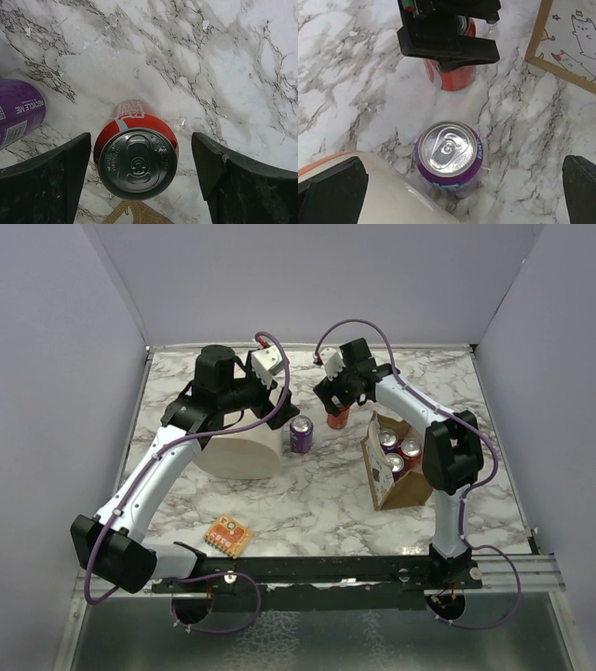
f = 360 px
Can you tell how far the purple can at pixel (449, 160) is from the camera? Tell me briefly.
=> Approximately 32.7 centimeters.
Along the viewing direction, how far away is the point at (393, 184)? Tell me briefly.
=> Roughly 24.8 centimeters from the viewpoint.
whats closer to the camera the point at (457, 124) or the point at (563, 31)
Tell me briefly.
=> It's the point at (457, 124).
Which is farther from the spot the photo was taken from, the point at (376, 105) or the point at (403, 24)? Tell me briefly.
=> The point at (376, 105), it's more distant.
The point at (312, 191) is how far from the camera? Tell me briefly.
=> That's 10.7 centimeters.
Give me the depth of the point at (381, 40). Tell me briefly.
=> Estimated at 51.1 centimeters.
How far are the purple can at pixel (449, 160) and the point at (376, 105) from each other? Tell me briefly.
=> Best guess: 18.3 centimeters.
